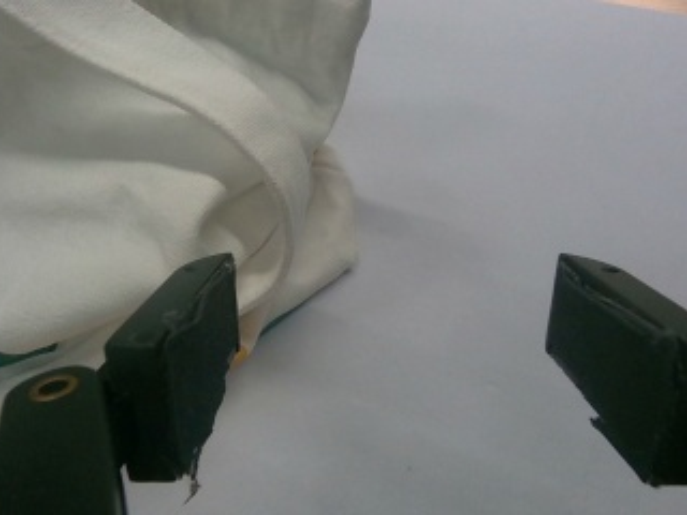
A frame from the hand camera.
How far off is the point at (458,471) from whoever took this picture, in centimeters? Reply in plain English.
From where the picture was taken, the point at (458,471) is about 16.4 centimeters away.
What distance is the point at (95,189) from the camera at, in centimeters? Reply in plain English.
The camera sees the point at (95,189) at a depth of 15.4 centimeters.
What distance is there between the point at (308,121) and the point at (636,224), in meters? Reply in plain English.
The 3D distance between the point at (308,121) and the point at (636,224) comes to 0.158 meters.
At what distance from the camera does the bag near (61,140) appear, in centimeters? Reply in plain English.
The estimated depth of the bag near (61,140) from the camera is 16.5 centimeters.
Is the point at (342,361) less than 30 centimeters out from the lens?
Yes
